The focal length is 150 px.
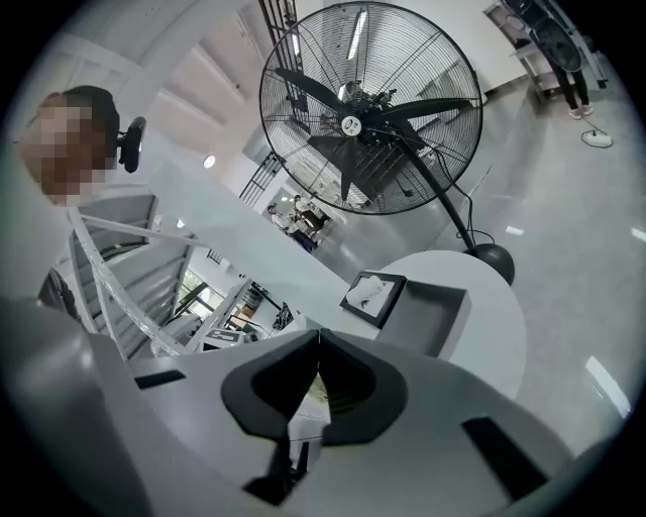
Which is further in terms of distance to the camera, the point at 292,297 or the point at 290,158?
the point at 292,297

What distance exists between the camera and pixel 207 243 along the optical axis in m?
0.626

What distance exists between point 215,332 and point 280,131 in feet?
2.293

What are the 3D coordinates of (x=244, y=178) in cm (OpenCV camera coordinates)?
(-299.3, -298.1, 506.6)

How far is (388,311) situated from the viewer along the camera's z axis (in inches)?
10.33

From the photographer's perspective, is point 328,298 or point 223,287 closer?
point 328,298

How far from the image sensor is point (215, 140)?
4076mm

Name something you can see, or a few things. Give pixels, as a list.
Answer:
- large fan [363,112]

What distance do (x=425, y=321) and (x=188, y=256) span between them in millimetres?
1187

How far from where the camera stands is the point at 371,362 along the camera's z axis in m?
0.061

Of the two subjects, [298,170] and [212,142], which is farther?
[212,142]

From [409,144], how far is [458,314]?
549 mm

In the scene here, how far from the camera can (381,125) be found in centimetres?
38.0

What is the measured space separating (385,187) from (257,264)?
26.45 inches

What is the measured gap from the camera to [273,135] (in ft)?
1.724

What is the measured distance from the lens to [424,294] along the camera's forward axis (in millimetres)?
279

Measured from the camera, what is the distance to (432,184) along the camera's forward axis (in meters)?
0.497

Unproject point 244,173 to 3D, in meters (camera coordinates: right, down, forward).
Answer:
(-2.989, -3.170, 5.010)
